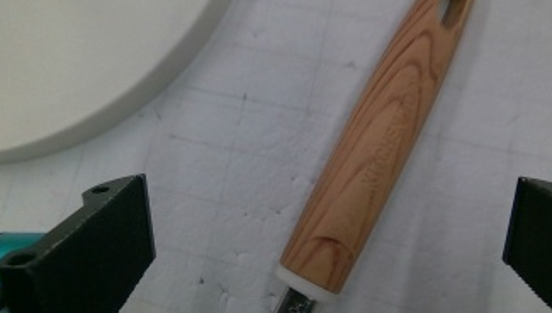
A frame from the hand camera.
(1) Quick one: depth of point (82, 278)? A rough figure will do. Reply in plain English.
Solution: In camera coordinates, point (82, 278) has a depth of 7cm.
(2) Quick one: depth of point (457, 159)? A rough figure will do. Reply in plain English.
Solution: In camera coordinates, point (457, 159) has a depth of 12cm.
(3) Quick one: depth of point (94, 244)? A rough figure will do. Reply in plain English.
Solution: In camera coordinates, point (94, 244) has a depth of 7cm.
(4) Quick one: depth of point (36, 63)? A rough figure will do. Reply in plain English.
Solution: In camera coordinates, point (36, 63) has a depth of 14cm.
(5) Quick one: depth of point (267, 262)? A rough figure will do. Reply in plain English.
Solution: In camera coordinates, point (267, 262) has a depth of 13cm.
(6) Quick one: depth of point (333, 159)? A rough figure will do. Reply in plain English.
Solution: In camera coordinates, point (333, 159) has a depth of 11cm.
